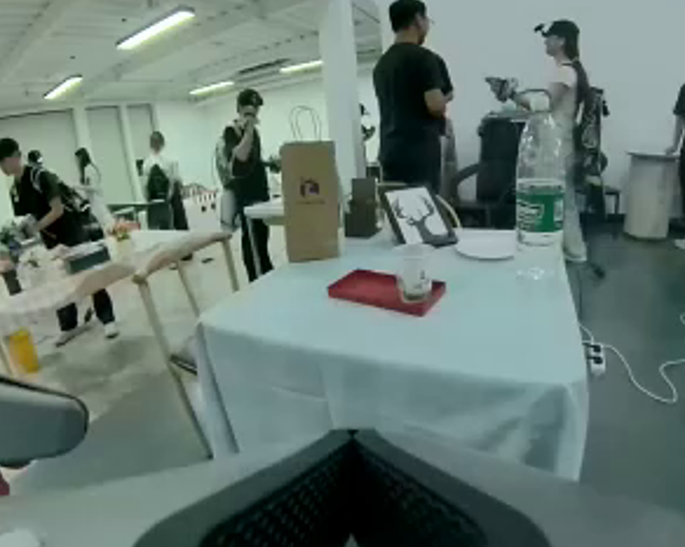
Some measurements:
The distance between the lens and point x=683, y=289 is 1.63 meters.
From the camera's viewpoint, the farther of the cup at x=418, y=287 and point x=627, y=109 is point x=627, y=109.
The direct distance between point x=226, y=404 and the cup at x=418, y=287 works out to 0.42 meters.
From where the picture was taken, point x=519, y=57 is about 2.62 meters away.
From the camera's viewpoint, the closer of point x=184, y=83 and point x=533, y=196 is point x=533, y=196.
Measured from the camera, point x=226, y=404 is 0.64 meters away.
The scene depth at point x=639, y=240 is 2.47 meters.
Point x=519, y=57 and point x=683, y=289 are 2.33 meters apart.
